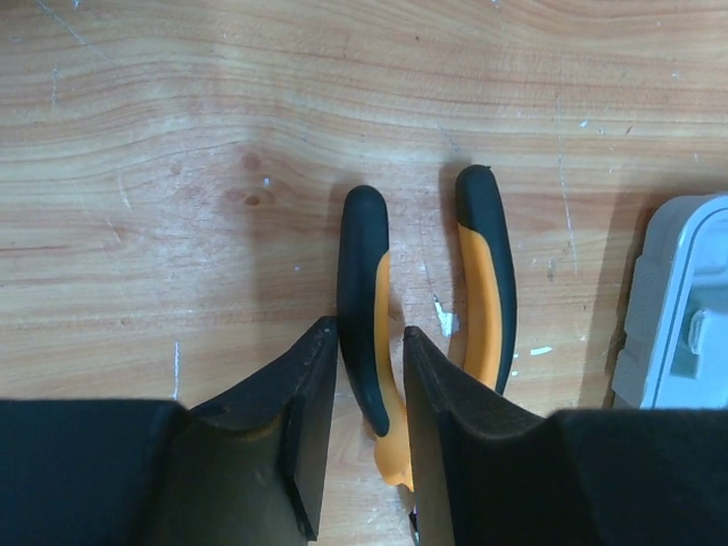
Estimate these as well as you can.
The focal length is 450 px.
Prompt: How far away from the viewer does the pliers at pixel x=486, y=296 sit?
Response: ~13.7 cm

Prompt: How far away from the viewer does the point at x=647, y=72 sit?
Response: ~14.5 cm

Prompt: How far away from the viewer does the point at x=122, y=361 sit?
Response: ~14.1 cm

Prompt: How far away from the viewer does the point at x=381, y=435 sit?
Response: ~14.8 cm

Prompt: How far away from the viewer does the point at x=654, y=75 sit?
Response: ~14.5 cm

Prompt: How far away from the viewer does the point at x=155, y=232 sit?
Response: ~13.1 cm

